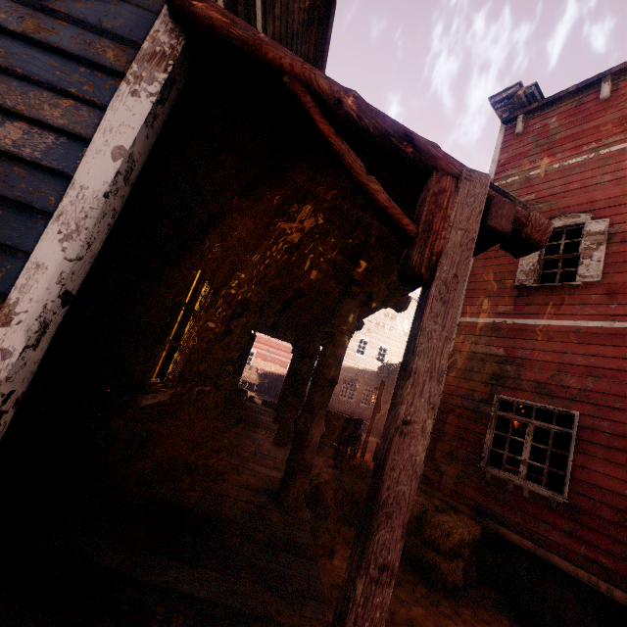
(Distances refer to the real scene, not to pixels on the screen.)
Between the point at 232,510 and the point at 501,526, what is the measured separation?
5.33 m

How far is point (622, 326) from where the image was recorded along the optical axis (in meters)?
5.49

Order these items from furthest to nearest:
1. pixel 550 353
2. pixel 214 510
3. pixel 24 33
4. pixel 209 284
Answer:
pixel 550 353 → pixel 209 284 → pixel 214 510 → pixel 24 33

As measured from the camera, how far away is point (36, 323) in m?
1.43

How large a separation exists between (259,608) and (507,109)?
12293 mm

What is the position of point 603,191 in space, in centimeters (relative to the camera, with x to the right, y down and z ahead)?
(604, -254, 652)

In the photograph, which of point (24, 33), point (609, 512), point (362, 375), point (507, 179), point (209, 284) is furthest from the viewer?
point (362, 375)

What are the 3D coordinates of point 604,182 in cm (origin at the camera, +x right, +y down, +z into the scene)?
(613, -275, 659)

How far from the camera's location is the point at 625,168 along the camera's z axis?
6.39 meters

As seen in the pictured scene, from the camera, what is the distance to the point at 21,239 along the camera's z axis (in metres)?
1.48

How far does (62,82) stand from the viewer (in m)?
1.63

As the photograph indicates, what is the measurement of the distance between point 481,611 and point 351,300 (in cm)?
511

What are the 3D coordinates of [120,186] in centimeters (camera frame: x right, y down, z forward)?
(-101, -66, 164)

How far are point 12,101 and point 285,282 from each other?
422 cm

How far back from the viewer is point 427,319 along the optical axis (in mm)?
1481

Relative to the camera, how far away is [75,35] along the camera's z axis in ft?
5.57

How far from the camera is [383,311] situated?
92.1ft

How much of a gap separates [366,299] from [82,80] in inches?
124

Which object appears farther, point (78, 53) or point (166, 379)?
point (166, 379)

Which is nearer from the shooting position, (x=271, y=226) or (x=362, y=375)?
(x=271, y=226)

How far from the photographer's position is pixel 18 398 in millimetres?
1463

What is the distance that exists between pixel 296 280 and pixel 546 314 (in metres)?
5.23

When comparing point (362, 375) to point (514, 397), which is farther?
point (362, 375)
